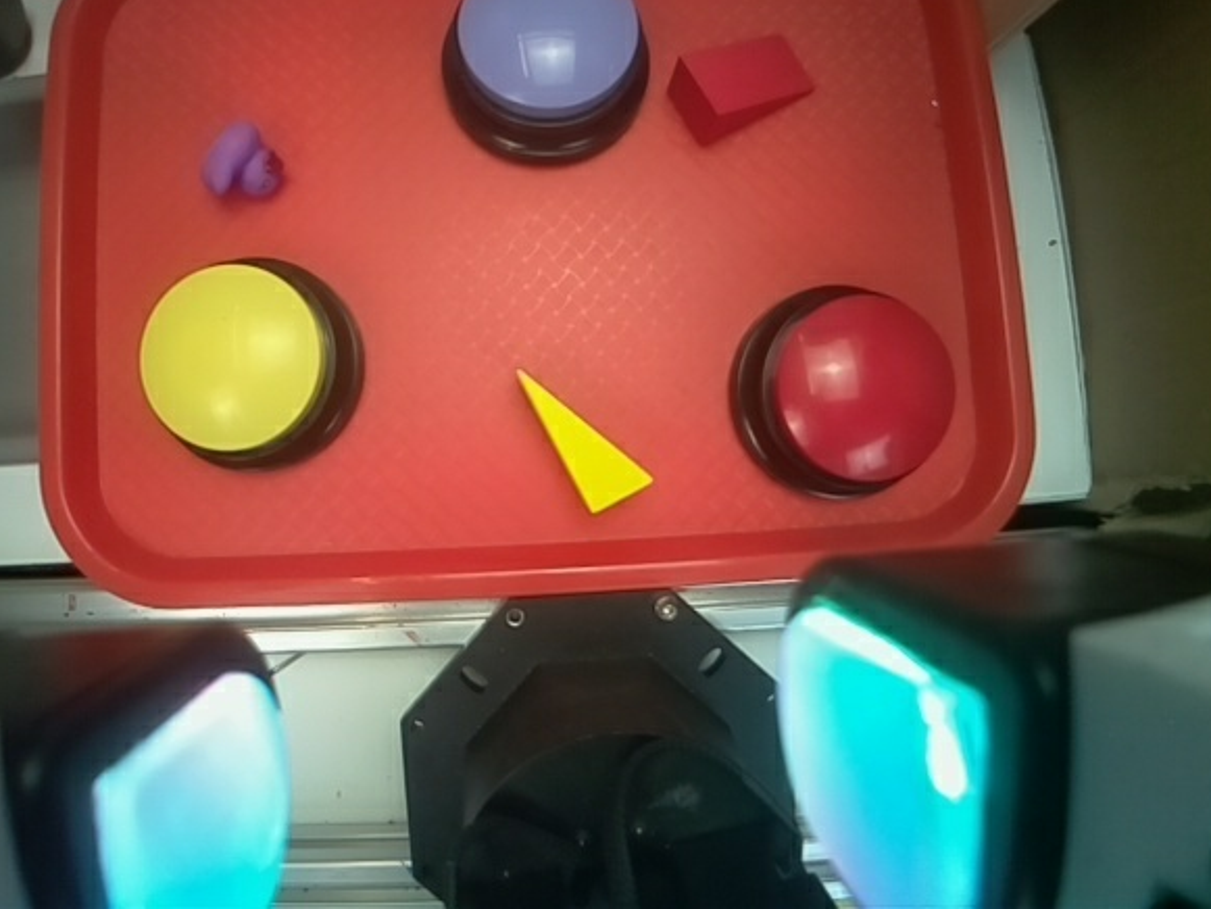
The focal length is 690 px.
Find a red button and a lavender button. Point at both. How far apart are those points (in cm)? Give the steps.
Red button: at (863, 378), depth ≈ 25.6 cm
Lavender button: at (549, 23), depth ≈ 26.2 cm
Offset across the image ≈ 18.2 cm
Depth offset = 26.2 − 25.6 = 0.6 cm
Straight-line distance = √(offset across the image² + depth offset²) = √(18.2² + 0.6²) = 18.2 cm
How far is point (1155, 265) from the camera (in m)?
0.26
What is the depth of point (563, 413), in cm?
26.0
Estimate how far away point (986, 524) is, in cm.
28.0
